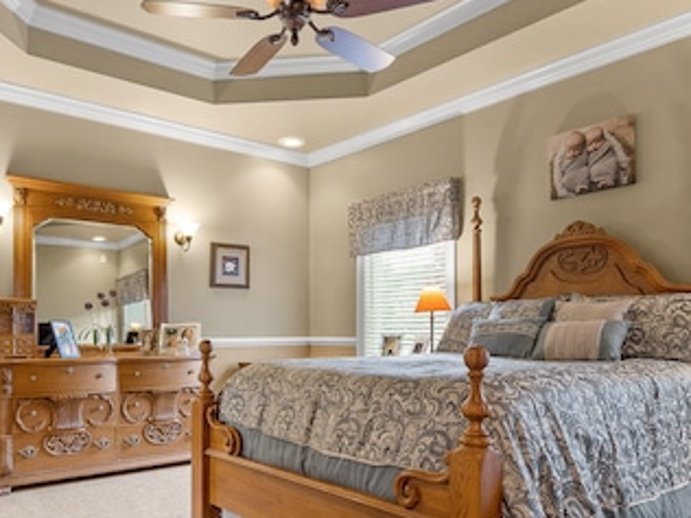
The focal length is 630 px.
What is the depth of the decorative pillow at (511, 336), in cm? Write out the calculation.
Endpoints: (470, 338), (538, 338)
True size: about 37.5 cm
Size in the image = 538 - 470 = 68 px
Depth = focal length * true size / size in the image = 630 * 37.5 / 68 = 347.4 cm
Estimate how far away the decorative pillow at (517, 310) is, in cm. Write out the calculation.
Endpoints: (490, 310), (553, 310)
True size: about 36.9 cm
Size in the image = 553 - 490 = 63 px
Depth = focal length * true size / size in the image = 630 * 36.9 / 63 = 369.0 cm
